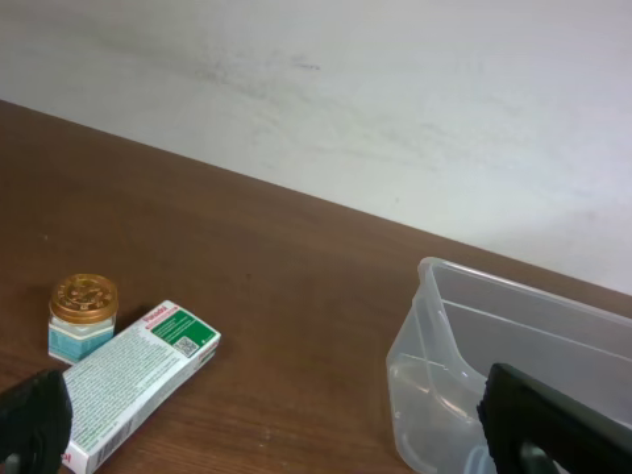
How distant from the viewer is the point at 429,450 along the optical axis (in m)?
0.277

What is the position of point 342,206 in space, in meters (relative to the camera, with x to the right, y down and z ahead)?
(0.039, -0.046, 0.647)

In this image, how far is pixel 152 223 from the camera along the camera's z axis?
1.444 ft

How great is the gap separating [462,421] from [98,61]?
607 mm

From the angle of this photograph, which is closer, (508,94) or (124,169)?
(124,169)

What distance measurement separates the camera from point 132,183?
49.8 cm

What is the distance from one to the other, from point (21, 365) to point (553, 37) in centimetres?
64.3

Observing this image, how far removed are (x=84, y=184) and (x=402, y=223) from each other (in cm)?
43.9

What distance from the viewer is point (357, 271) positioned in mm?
496

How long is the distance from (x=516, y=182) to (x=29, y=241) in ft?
1.989

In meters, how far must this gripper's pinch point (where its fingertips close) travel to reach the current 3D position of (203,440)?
0.195

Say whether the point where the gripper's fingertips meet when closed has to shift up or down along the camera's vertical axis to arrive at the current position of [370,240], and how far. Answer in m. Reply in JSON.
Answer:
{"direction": "up", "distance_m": 0.030}

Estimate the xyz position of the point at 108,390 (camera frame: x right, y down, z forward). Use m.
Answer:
(-0.117, 0.086, 0.231)

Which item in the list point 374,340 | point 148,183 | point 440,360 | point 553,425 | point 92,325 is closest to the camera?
point 553,425

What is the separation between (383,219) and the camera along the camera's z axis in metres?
0.652

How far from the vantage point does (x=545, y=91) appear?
571 millimetres

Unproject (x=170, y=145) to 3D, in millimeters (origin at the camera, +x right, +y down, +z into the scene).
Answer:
(-216, -136, 617)

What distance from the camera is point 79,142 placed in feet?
1.790

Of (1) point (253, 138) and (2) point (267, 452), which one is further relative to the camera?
(1) point (253, 138)

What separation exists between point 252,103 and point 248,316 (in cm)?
33.7

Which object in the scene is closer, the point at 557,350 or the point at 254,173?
the point at 557,350

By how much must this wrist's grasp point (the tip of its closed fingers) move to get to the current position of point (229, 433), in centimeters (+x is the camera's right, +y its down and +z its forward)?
(-4.6, 9.1, 17.2)

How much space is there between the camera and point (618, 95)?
1.875 feet

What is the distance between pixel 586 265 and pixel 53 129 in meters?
0.806

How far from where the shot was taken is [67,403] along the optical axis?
92mm

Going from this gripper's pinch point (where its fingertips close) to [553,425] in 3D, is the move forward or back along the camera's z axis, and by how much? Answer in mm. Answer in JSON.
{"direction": "back", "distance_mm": 20}

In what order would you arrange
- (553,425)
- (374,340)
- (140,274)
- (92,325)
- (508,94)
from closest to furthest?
1. (553,425)
2. (92,325)
3. (140,274)
4. (374,340)
5. (508,94)
